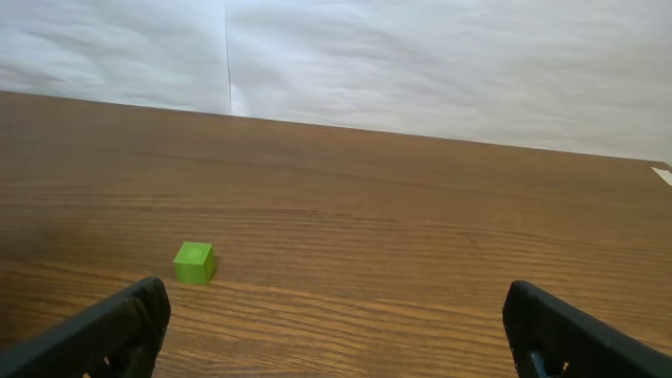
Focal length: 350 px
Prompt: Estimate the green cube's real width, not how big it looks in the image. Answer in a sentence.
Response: A grasp on the green cube requires a jaw opening of about 35mm.

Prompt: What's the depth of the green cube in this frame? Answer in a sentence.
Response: Looking through the camera, the green cube is about 299mm away.

